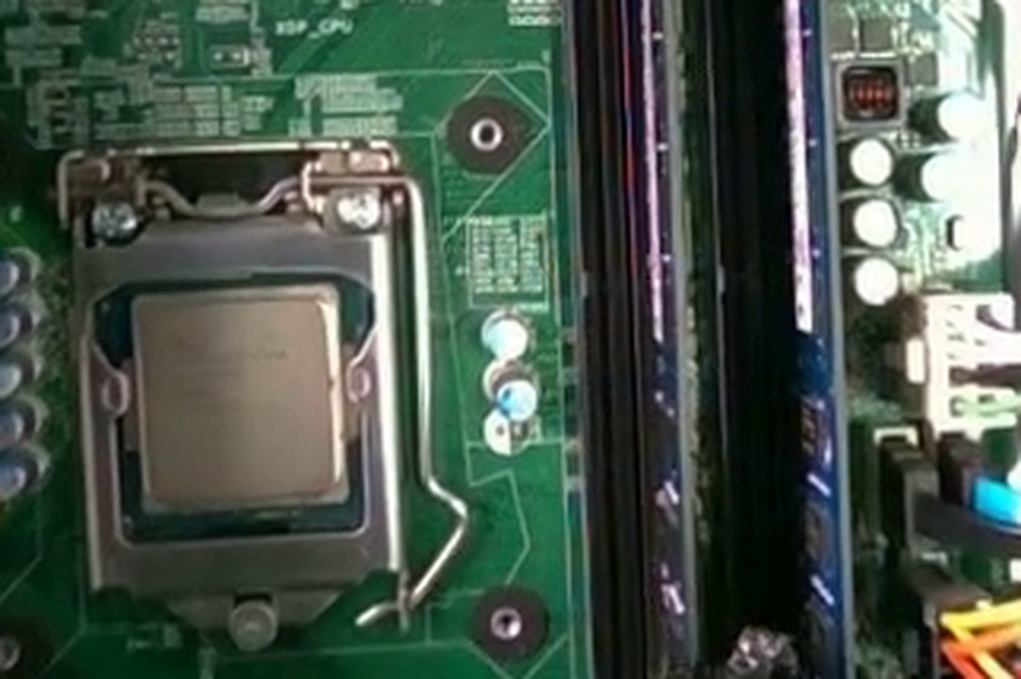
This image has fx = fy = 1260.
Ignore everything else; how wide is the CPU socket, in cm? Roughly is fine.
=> 5 cm
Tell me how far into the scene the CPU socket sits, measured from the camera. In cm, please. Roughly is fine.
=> 18 cm
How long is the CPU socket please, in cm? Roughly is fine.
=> 7 cm
